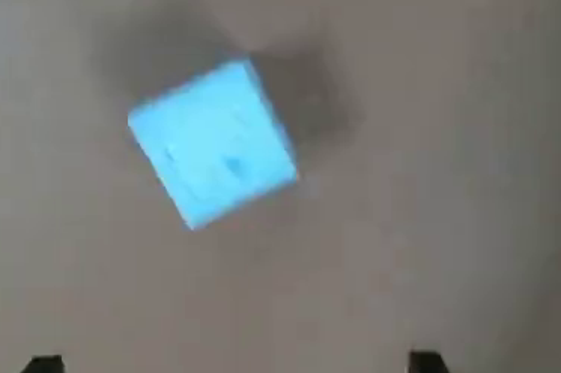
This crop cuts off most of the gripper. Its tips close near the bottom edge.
Projected onto the approach axis, the distance from the fingertips to the blue block comes to 12.1 cm.
The in-plane displacement between the gripper axis and the blue block amounts to 2.0 cm to the left and 4.6 cm up.
